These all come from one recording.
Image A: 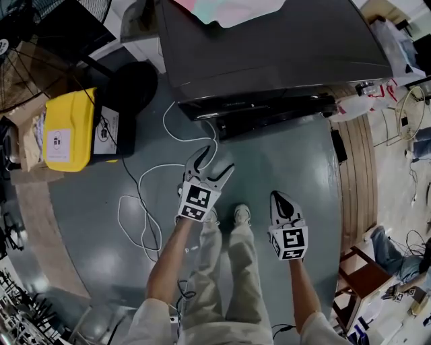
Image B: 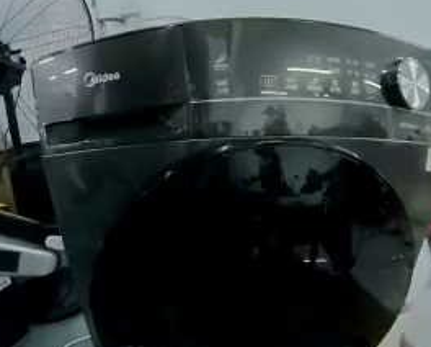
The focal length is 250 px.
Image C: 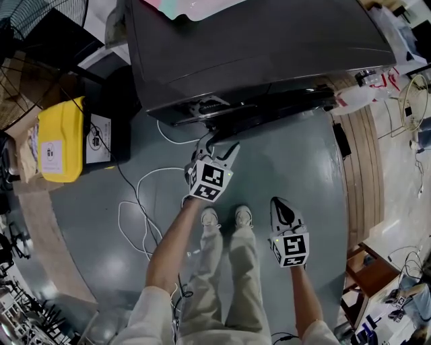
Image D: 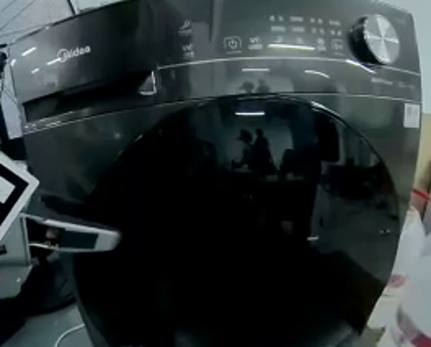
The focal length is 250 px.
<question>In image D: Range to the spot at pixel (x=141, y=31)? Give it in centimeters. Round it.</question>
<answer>28 centimetres</answer>
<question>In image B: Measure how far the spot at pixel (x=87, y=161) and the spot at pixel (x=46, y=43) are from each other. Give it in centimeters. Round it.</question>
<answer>99 centimetres</answer>
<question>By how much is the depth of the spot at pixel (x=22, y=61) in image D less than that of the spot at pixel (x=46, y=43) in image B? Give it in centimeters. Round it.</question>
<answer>63 centimetres</answer>
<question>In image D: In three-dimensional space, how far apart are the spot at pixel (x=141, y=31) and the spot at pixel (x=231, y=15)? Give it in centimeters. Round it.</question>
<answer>11 centimetres</answer>
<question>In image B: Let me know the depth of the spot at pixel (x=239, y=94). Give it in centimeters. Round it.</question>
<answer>29 centimetres</answer>
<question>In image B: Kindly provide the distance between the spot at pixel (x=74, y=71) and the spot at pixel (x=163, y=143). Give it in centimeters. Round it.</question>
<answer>15 centimetres</answer>
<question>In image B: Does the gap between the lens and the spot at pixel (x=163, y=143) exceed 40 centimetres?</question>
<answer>nope</answer>
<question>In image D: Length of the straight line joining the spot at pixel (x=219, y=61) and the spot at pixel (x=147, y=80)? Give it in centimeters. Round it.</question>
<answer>9 centimetres</answer>
